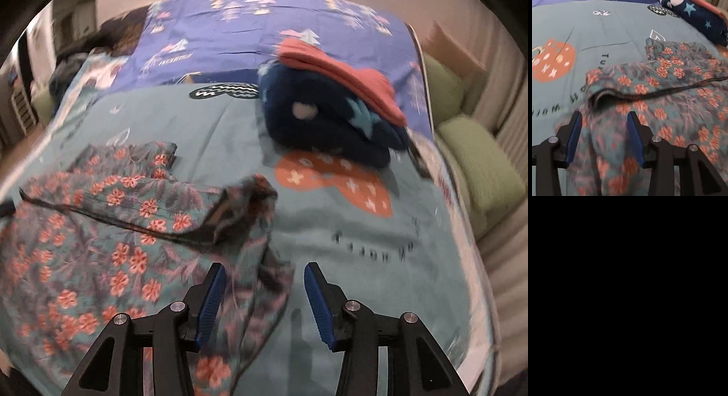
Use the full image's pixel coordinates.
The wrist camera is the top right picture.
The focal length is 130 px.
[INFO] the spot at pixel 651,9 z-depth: 37 centimeters
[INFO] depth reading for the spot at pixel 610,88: 14 centimeters
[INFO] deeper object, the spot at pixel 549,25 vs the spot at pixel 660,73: the spot at pixel 549,25
